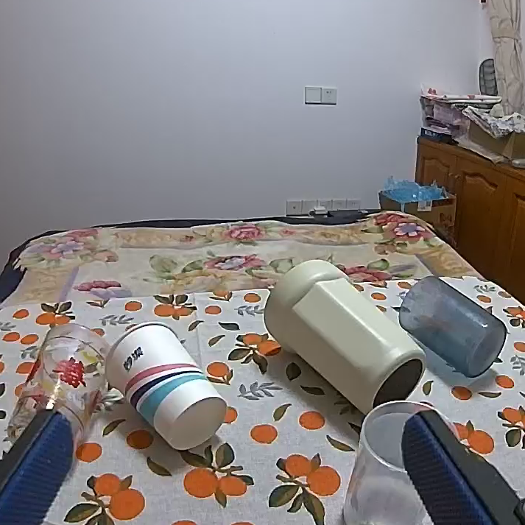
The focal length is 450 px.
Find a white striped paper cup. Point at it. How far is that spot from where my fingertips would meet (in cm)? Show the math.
Where the fingertips would meet: pixel (239, 409), depth ~ 13.1 cm
White striped paper cup: pixel (163, 383), depth ~ 30.7 cm
Ahead = object depth - fingertip depth = 30.7 - 13.1 = 17.6 cm
Right of the fingertips ~ -5.3 cm
Down from the fingertips ~ 2.9 cm
Total distance = sqrt(ahead**2 + right**2 + down**2) = sqrt(17.6**2 + (-5.3)**2 + 2.9**2) = 18.6 cm
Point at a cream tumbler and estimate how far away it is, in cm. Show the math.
Position in the image: (338, 343)
Edge pixels: (314, 370), (373, 304)
Size in the image = sqrt((373 - 314)**2 + (370 - 304)**2) = 89 px
True size ~ 7.2 cm
Distance = focal length * true size / size in the image = 450 * 7.2 / 89 = 36.4 cm
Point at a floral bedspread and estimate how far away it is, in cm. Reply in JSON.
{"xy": [229, 251], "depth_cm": 134.8}
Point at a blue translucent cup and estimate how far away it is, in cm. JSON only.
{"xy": [452, 333], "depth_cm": 38.4}
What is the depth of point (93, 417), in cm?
34.3
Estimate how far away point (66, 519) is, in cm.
25.2
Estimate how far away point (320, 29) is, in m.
1.953
